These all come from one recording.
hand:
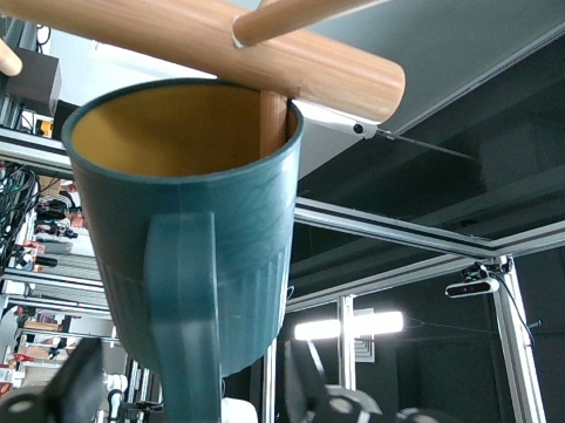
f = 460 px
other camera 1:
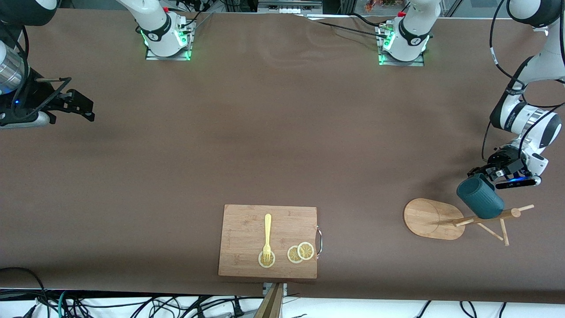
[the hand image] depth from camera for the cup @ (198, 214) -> Roughly 12.8 cm
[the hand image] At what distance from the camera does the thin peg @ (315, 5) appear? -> Roughly 12.7 cm
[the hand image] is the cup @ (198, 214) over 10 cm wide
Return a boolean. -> False
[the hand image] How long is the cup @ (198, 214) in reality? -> Roughly 11.4 cm
